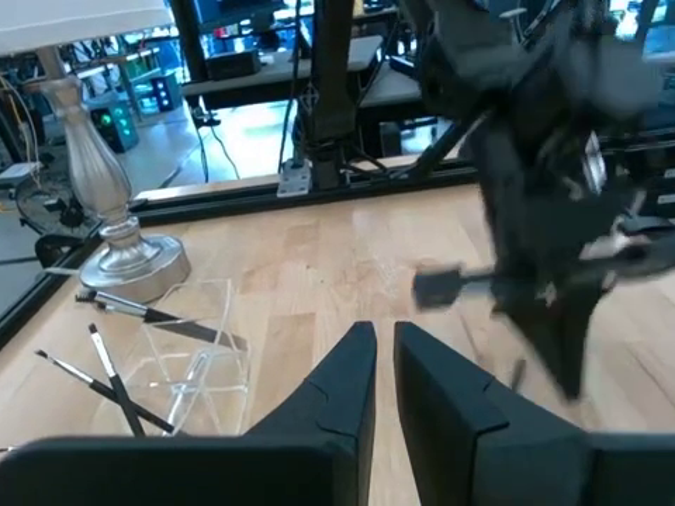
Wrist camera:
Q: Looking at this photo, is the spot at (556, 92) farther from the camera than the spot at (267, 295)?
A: No.
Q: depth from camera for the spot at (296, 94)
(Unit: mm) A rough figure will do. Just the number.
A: 668
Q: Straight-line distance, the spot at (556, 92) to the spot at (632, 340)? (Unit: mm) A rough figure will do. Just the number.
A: 235
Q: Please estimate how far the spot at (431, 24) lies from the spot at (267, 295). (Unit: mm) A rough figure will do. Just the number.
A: 315
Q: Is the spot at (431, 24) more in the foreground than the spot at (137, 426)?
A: No.
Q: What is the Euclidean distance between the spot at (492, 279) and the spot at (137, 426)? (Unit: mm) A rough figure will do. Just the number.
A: 254
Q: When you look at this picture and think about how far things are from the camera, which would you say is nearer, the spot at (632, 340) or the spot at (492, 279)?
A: spot at (492, 279)
